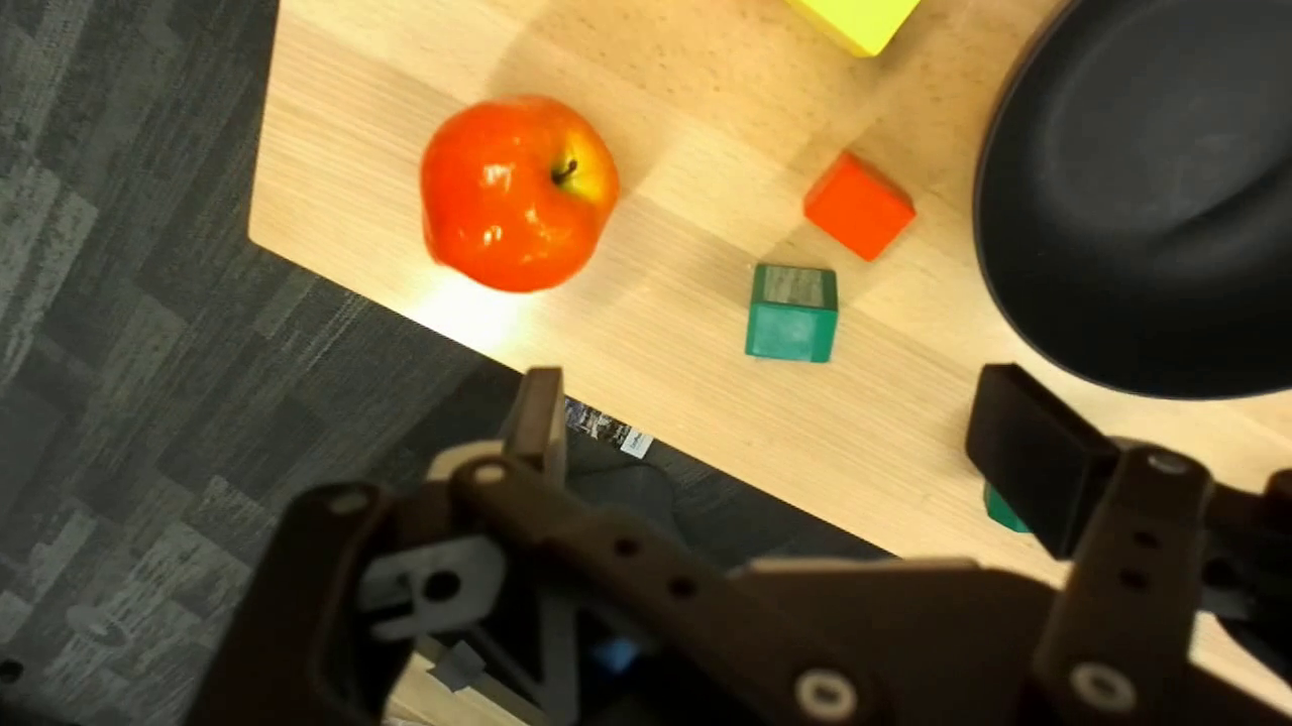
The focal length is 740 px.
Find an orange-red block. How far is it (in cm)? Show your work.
Location: (859, 208)
Opposite edges: (820, 178), (896, 236)
Apparent size = √((896 − 820)² + (236 − 178)²) = 96 px
Physical size ≈ 4.0 cm
Depth = focal length × physical size / apparent size = 740 × 4.0 / 96 = 30.8 cm
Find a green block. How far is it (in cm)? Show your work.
Location: (795, 290)
Opposite edges: (789, 359), (797, 267)
Apparent size = √((797 − 789)² + (359 − 267)²) = 92 px
Physical size ≈ 4.3 cm
Depth = focal length × physical size / apparent size = 740 × 4.3 / 92 = 34.6 cm
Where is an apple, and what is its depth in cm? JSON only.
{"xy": [518, 164], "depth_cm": 25.9}
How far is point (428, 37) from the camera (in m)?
0.313
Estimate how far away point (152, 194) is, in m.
1.385
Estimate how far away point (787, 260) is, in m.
0.341
